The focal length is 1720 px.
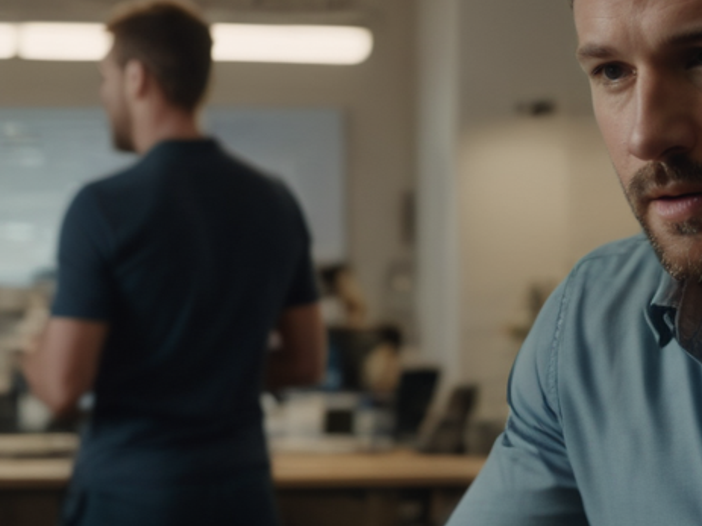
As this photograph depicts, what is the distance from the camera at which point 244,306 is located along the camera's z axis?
301cm

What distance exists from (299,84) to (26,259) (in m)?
1.49

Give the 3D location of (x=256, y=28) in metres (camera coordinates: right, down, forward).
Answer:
(-0.32, -0.80, 5.92)

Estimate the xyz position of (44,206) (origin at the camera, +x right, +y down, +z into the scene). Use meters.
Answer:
(-1.36, -0.25, 7.59)

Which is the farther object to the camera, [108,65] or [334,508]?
[334,508]

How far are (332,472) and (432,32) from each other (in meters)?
3.07

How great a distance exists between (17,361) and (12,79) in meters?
2.72

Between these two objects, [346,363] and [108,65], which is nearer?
[108,65]

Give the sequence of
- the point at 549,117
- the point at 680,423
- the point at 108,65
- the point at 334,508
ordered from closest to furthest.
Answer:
1. the point at 680,423
2. the point at 108,65
3. the point at 334,508
4. the point at 549,117

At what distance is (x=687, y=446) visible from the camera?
4.60 ft

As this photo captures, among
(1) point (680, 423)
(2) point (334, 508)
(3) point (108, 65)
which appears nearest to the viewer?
(1) point (680, 423)

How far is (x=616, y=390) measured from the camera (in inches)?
57.6

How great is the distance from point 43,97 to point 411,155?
1.72m

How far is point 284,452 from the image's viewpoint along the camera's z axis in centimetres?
582

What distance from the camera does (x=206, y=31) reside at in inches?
123

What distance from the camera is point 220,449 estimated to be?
115 inches

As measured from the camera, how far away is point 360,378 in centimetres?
610

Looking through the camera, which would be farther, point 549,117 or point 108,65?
point 549,117

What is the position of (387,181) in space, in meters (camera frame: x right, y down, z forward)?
(0.16, -0.37, 8.02)

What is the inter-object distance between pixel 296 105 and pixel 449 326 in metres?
1.30

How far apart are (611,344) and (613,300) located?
1.8 inches

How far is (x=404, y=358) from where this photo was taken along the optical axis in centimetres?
767

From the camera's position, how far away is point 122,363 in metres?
2.94
